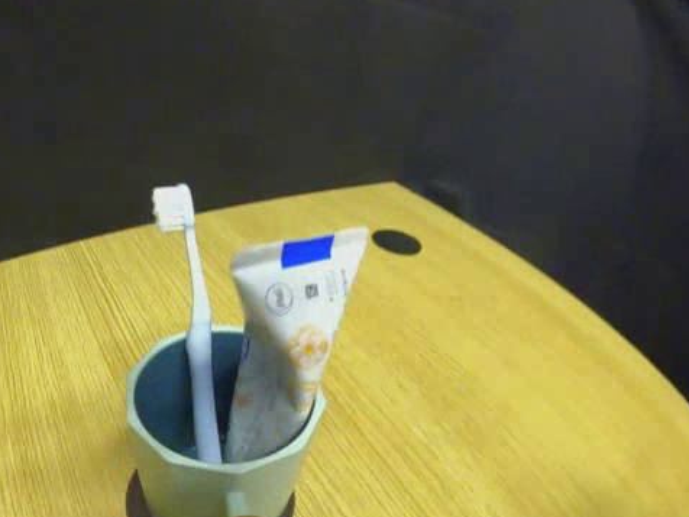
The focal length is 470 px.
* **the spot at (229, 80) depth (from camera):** 36 cm
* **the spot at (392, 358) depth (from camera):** 32 cm
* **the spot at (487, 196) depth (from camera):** 66 cm
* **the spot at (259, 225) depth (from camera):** 44 cm
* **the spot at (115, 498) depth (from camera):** 18 cm
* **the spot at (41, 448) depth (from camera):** 19 cm
